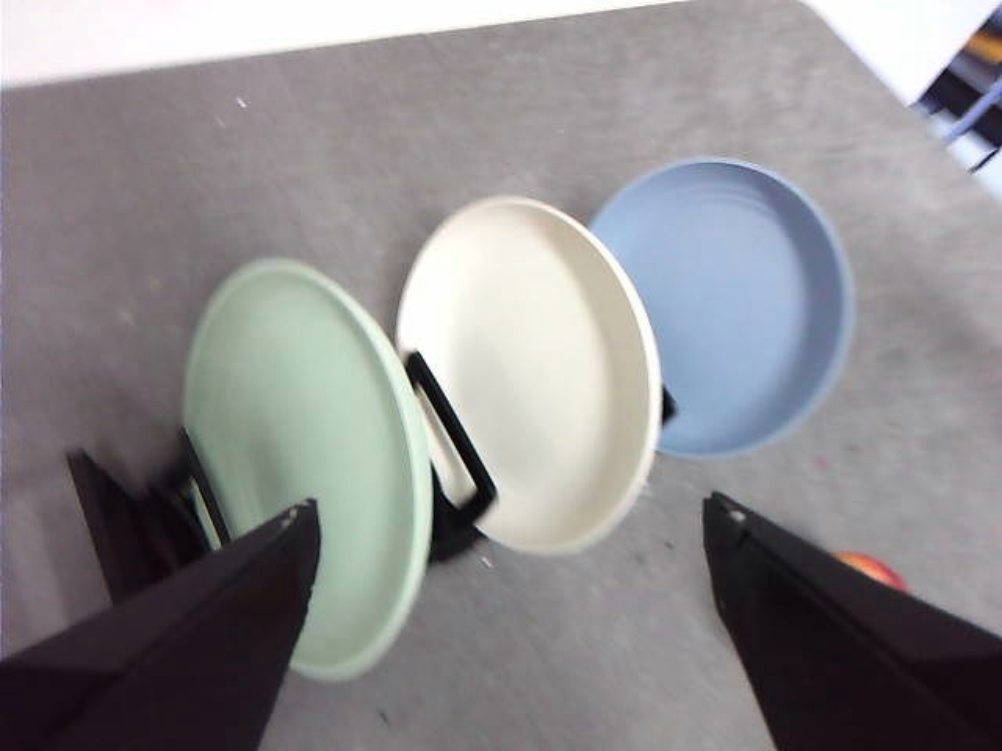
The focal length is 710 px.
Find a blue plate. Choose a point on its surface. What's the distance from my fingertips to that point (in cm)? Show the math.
Where the fingertips would meet: pixel (512, 520), depth ≈ 13.3 cm
Blue plate: pixel (731, 257), depth ≈ 47.8 cm
Ahead = object depth - fingertip depth = 47.8 - 13.3 = 34.5 cm
Right of the fingertips ≈ 14.7 cm
Down from the fingertips ≈ -10.7 cm
Distance = √(ahead² + right² + down²) = √(34.5² + 14.7² + (-10.7)²) = 39.0 cm
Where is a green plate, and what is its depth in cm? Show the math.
Pixel: (301, 406)
Opposite edges: (239, 270), (395, 634)
Apparent span = √((395 - 239)² + (634 - 270)²) = 396 px
True span ≈ 19.7 cm
Distance from the camera = focal length × true span / apparent span = 710 × 19.7 / 396 = 35.3 cm
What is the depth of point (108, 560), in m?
0.341
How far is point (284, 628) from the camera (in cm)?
11.4
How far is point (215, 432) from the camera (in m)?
0.412
